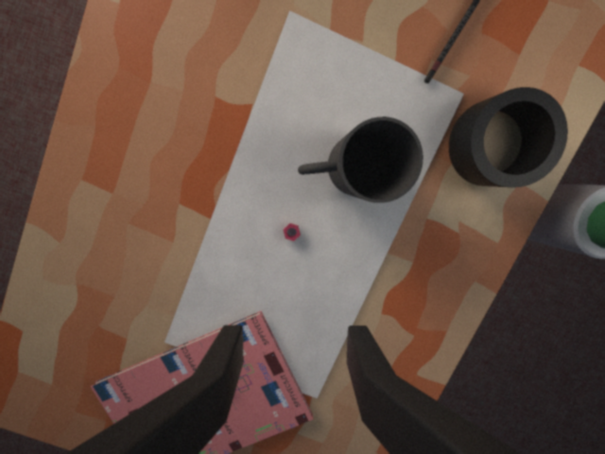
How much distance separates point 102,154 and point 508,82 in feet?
1.61

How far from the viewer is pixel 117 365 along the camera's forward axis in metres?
0.40

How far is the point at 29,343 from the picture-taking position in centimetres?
39.3

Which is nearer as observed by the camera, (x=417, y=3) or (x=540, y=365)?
(x=417, y=3)

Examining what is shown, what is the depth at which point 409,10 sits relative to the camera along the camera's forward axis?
33.3 cm

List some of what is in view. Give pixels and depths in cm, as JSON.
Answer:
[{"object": "pen", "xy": [451, 41], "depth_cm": 33.0}, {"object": "mug", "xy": [373, 161], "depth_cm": 35.4}, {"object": "nut", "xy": [294, 236], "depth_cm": 36.2}, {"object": "book", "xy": [255, 398], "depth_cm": 39.7}]

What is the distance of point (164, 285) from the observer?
382mm

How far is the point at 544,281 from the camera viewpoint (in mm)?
1031

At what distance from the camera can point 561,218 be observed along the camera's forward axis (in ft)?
1.22

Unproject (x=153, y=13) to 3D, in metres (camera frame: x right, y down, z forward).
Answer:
(-0.167, -0.239, 0.329)

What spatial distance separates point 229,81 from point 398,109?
7.92 inches

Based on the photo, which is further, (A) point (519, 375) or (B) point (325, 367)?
(A) point (519, 375)

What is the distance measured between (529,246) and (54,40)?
1.65m

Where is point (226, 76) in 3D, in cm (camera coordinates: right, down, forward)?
(-8.8, -17.5, 34.1)

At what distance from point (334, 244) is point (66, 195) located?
1.102 ft

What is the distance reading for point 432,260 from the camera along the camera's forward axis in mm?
382

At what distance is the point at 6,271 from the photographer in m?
0.99
